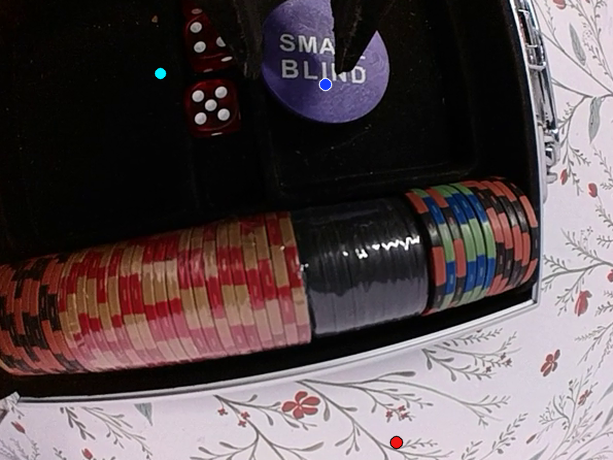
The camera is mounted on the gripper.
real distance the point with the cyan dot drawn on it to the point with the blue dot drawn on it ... 0.055 m
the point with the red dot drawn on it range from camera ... 0.152 m
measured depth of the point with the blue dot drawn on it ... 0.106 m
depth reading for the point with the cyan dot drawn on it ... 0.103 m
